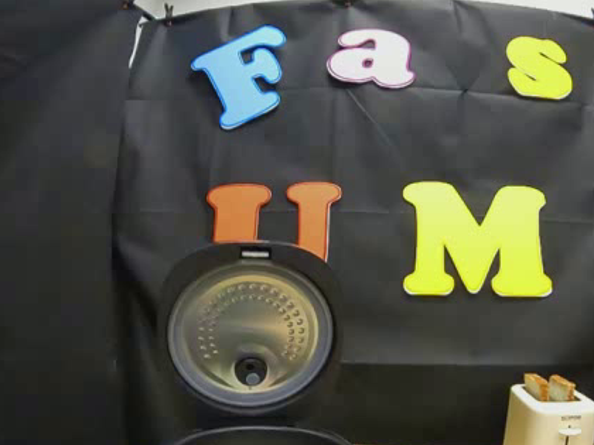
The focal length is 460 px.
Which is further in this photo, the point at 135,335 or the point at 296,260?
the point at 135,335

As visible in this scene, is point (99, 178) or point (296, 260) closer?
point (296, 260)

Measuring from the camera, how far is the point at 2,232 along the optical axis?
807 mm

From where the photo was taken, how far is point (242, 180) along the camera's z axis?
1086mm

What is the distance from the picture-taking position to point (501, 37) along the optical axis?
3.467ft

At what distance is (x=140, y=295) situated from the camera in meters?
1.025

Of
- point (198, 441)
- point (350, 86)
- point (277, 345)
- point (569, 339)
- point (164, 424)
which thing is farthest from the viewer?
point (350, 86)

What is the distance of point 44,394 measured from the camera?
79.4 cm

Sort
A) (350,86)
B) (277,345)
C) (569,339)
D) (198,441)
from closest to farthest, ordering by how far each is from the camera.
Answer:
1. (198,441)
2. (277,345)
3. (569,339)
4. (350,86)

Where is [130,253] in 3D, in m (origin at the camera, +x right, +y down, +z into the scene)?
(-0.400, 0.071, 1.039)

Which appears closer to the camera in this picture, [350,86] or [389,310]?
[389,310]

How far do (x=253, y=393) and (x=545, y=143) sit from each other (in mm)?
914

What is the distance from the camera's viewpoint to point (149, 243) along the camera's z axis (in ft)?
3.426

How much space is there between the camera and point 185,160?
3.675 ft

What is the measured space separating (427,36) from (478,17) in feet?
0.562

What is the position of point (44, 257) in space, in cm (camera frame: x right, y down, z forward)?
(-55.3, 5.9, 88.1)

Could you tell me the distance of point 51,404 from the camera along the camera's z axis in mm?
800

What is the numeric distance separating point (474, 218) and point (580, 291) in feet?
0.978

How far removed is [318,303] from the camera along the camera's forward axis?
0.508 metres

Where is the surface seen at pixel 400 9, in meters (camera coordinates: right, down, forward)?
(0.274, -0.718, 1.151)

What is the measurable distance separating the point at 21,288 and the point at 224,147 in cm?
60.9

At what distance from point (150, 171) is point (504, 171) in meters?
0.849

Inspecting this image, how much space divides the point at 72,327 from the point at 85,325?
3.4 cm
